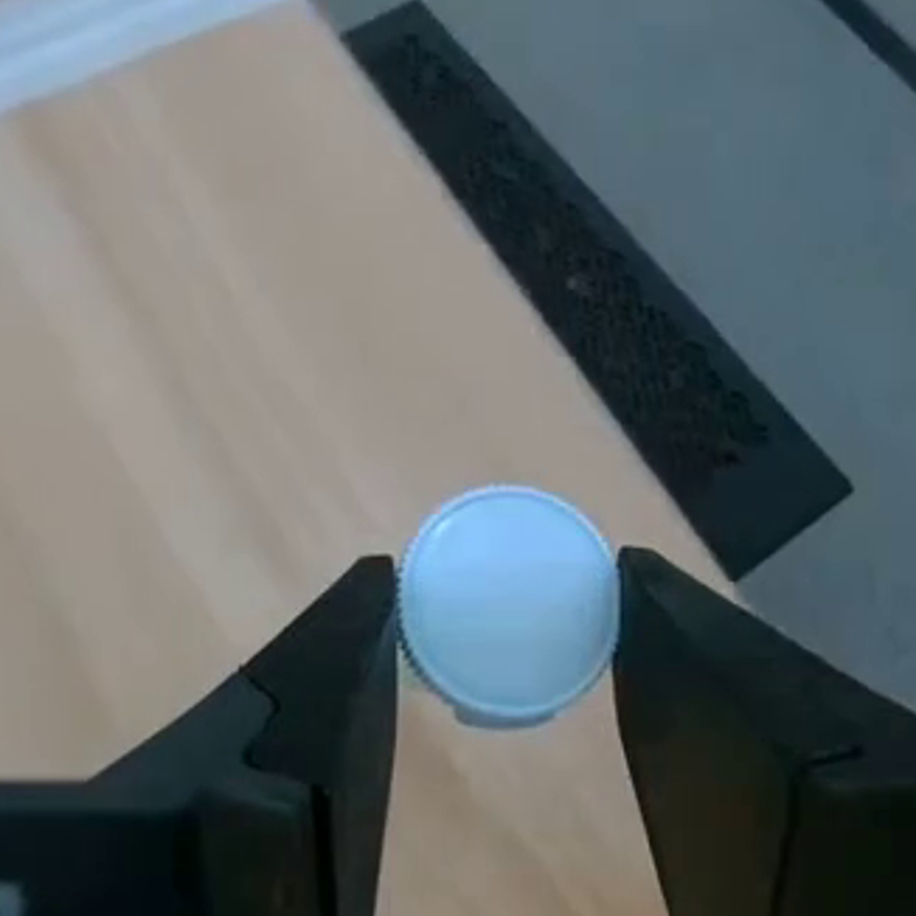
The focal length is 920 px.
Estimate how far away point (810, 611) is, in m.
1.265
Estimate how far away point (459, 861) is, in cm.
20.7
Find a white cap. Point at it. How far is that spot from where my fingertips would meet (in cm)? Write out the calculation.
Where the fingertips would meet: at (496, 597), depth ≈ 10.9 cm
White cap: at (504, 585), depth ≈ 10.4 cm
Forward = object depth - fingertip depth = 10.4 - 10.9 = -0.5 cm
Right of the fingertips ≈ 0.0 cm
Down from the fingertips ≈ -0.2 cm
Straight-line distance = √(forward² + right² + down²) = √((-0.5)² + 0.0² + (-0.2)²) = 0.5 cm
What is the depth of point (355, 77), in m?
0.291
